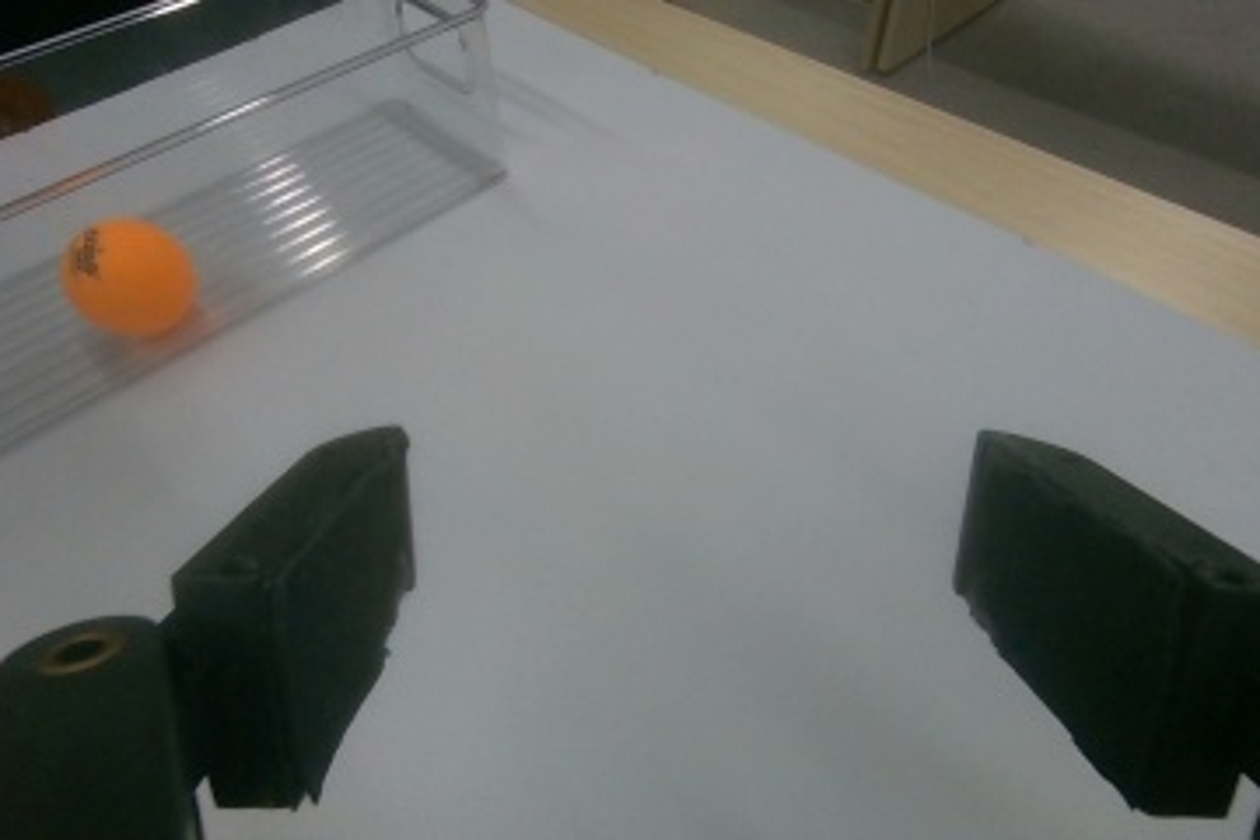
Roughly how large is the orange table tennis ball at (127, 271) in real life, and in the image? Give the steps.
Real span ~ 3.9 cm
Edge pixels: (127, 218), (127, 334)
Span in pixels = 334 - 218 = 116 px
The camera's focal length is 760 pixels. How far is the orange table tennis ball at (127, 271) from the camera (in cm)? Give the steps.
Distance from the camera = focal length * real span / span in pixels = 760 * 3.9 / 116 = 25.6 cm
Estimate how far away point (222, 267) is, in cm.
30.1
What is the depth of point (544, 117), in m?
0.363
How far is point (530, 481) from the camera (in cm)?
23.7
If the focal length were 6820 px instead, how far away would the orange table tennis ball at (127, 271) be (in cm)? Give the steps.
Distance from the camera = focal length * real span / span in pixels = 6820 * 3.9 / 116 = 229.3 cm
